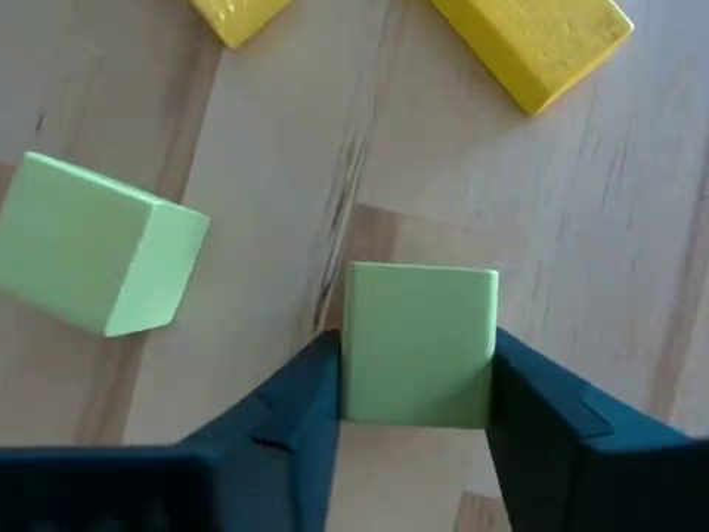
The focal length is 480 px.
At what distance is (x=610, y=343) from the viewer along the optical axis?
11.3 centimetres

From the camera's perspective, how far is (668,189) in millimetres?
113

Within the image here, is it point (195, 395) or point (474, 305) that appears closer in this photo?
point (474, 305)

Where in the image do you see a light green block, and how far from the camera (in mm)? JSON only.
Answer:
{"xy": [421, 343], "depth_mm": 90}

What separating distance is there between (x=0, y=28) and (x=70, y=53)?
0.021 meters

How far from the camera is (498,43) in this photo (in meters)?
0.110

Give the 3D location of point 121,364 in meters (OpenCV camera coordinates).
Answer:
(-0.059, 0.025, 0.123)

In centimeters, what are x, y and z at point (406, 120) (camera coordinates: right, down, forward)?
(1.3, -3.6, 11.8)

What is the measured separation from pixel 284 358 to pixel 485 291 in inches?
2.16

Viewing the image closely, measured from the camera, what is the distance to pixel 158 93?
0.124 metres

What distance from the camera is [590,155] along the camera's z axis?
11.4 centimetres

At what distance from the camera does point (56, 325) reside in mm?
125

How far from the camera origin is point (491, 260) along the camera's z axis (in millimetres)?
115

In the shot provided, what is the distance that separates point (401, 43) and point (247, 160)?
0.048 metres

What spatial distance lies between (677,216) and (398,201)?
66 mm

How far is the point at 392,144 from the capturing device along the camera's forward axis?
0.389 ft

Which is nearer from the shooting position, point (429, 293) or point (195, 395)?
point (429, 293)
